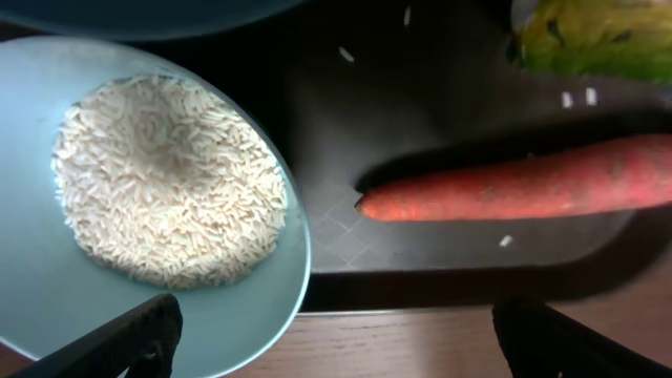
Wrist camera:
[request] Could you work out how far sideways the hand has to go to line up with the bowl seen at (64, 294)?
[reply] Left 0.110 m
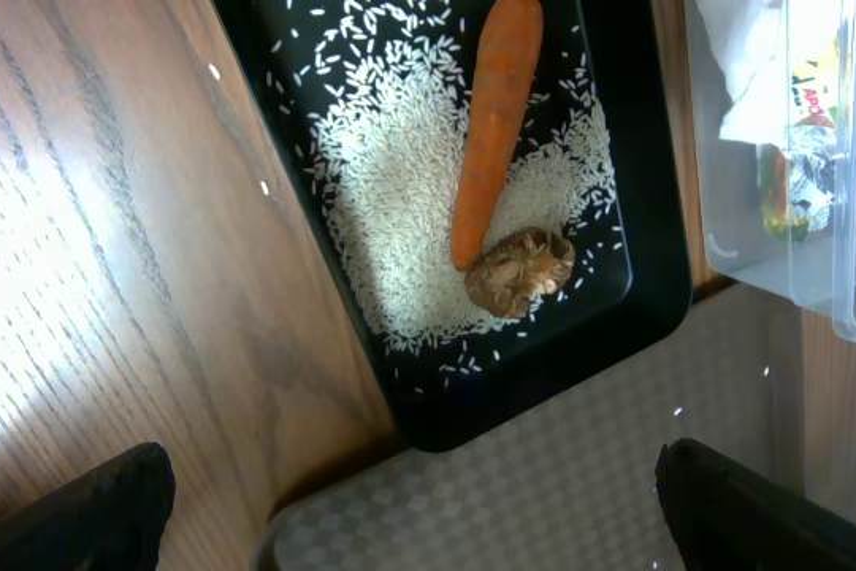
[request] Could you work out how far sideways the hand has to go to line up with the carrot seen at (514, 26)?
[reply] Right 0.044 m
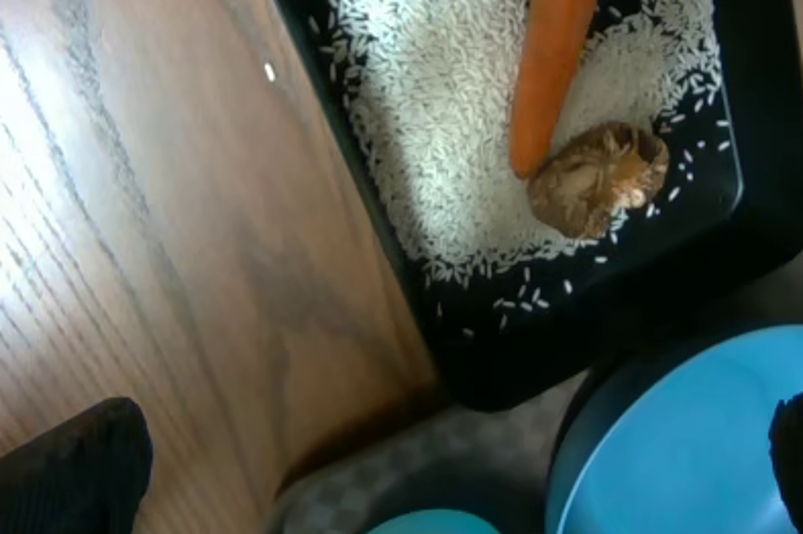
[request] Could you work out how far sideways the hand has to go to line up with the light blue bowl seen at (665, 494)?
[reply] Right 0.114 m
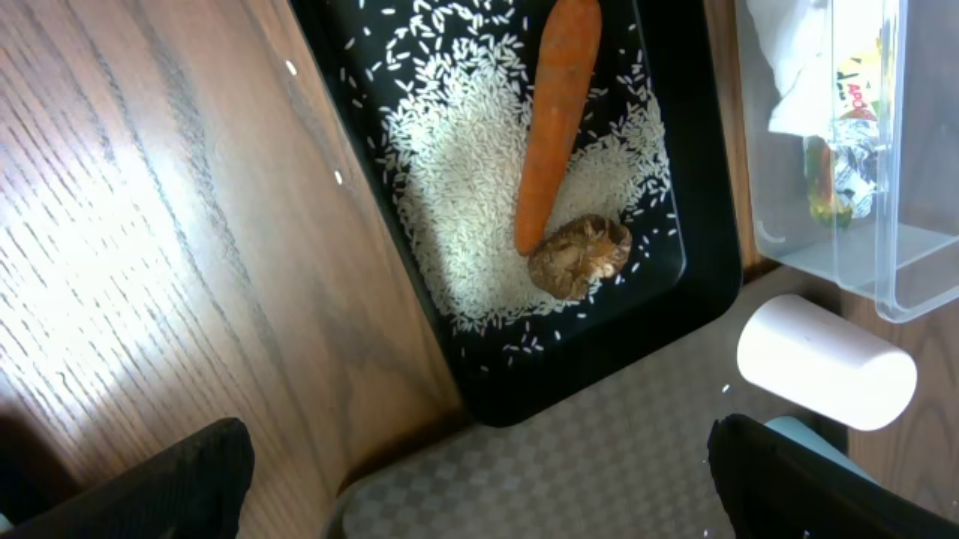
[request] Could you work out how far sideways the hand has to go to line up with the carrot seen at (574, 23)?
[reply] Right 0.044 m
